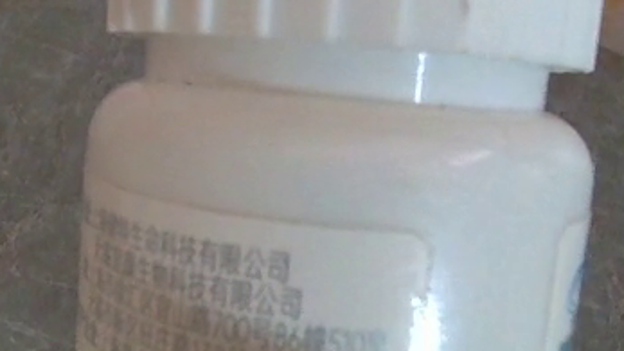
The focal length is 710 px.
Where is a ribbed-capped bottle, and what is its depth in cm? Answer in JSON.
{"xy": [322, 285], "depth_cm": 5.2}
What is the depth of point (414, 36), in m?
0.054
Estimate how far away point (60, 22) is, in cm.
43.9
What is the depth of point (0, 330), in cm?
26.0
